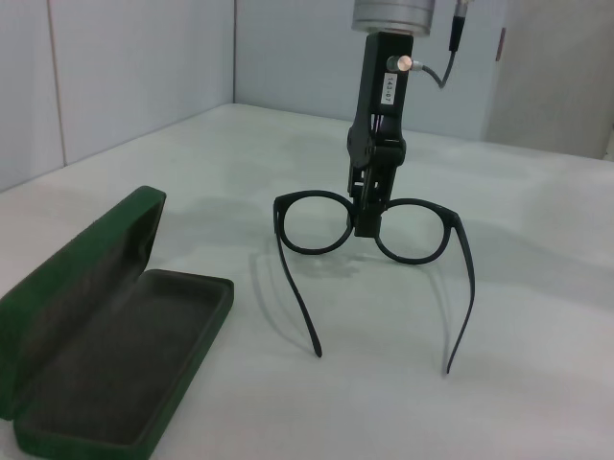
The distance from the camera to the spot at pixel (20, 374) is 0.27m.
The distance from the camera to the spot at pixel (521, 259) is 0.50m.
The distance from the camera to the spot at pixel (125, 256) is 0.36m.
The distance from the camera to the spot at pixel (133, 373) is 0.32m.
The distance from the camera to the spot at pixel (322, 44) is 0.87m.
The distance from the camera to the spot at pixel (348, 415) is 0.32m.
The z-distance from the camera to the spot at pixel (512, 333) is 0.40m.
